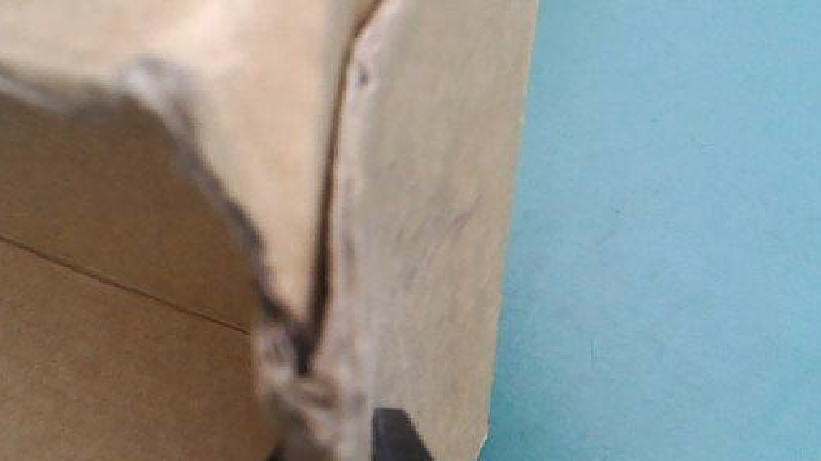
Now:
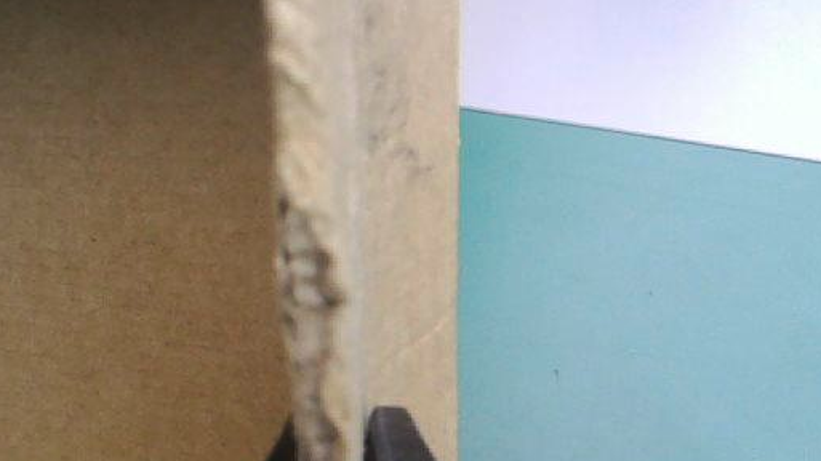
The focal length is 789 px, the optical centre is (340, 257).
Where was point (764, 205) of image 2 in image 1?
out of view
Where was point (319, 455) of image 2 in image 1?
moved
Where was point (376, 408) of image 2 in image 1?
moved
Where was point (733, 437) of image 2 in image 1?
out of view
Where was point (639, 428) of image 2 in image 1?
out of view
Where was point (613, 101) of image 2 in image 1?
out of view
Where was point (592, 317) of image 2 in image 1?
out of view
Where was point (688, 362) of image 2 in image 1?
out of view
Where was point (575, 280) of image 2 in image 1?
out of view
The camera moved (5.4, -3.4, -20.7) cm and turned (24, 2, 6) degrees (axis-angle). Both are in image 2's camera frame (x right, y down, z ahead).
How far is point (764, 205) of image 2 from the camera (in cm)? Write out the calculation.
Match in image 1: out of view, so can't triangulate
Depth ≈ 56.9 cm
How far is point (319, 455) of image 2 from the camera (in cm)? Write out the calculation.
Match in image 1: it moved, so can't triangulate
Depth ≈ 9.9 cm
